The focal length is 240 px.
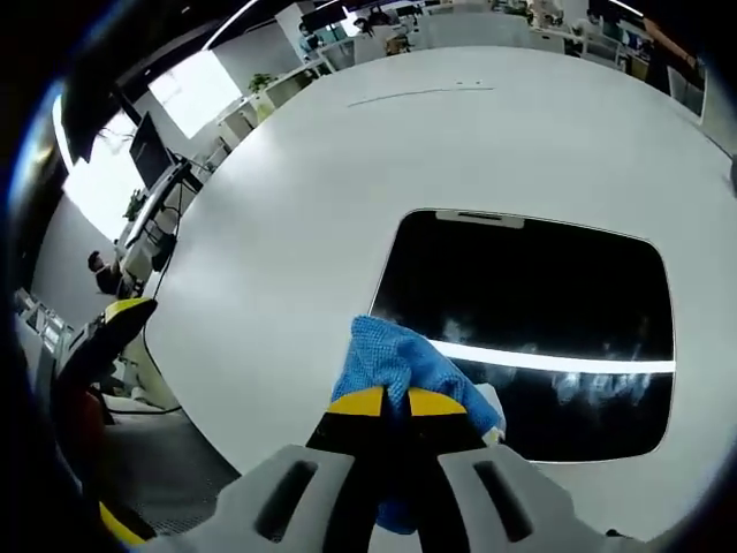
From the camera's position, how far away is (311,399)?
152mm

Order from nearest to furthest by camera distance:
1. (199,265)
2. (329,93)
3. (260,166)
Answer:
(199,265) → (260,166) → (329,93)

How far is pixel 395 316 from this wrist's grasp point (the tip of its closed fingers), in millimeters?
44

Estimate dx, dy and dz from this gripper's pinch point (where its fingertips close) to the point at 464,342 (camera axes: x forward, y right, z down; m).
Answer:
(0.007, 0.039, -0.018)

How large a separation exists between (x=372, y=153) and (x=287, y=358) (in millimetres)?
245

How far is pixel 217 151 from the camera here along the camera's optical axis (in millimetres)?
3413

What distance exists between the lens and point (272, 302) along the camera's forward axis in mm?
207

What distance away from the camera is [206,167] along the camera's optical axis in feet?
10.94

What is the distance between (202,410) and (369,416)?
0.22m

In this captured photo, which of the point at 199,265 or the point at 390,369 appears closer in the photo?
the point at 390,369

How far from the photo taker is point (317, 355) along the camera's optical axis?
16.7 centimetres

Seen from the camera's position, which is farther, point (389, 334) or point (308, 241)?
point (308, 241)

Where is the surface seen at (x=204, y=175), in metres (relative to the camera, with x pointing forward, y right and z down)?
(3.348, -3.293, -1.968)

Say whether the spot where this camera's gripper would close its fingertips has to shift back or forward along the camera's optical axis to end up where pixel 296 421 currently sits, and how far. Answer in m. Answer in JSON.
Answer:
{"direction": "forward", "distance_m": 0.019}

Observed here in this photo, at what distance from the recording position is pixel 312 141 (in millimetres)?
359

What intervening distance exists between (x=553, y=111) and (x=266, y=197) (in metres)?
0.45

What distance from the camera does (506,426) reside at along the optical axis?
0.336 feet

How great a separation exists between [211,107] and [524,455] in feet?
17.58

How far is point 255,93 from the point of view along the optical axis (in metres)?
2.74

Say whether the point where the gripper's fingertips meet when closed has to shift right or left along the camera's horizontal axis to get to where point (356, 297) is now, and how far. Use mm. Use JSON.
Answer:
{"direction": "left", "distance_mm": 29}

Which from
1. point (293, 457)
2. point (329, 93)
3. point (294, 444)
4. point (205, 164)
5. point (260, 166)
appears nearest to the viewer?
point (293, 457)

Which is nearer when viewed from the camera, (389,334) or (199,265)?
(389,334)

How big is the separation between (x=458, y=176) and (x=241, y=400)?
11.19 inches

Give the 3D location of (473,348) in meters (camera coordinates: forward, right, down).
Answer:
(0.131, 0.055, 0.040)

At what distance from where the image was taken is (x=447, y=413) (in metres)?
0.08

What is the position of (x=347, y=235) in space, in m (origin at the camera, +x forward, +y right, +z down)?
(0.213, -0.029, -0.040)

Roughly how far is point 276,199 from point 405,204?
7.43 inches
